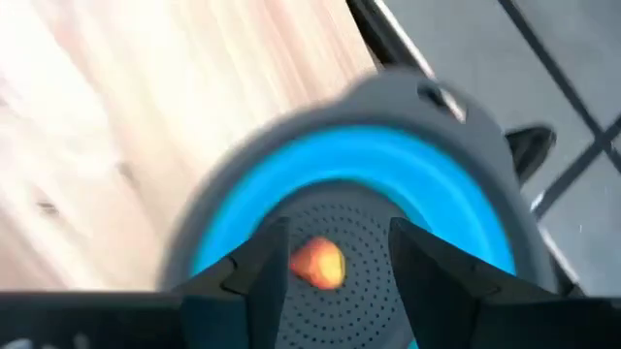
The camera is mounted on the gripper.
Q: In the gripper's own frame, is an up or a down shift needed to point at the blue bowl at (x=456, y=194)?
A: down
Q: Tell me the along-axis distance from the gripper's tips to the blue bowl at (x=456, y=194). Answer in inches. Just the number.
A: 3.3
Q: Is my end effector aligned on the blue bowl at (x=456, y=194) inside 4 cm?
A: Nope.
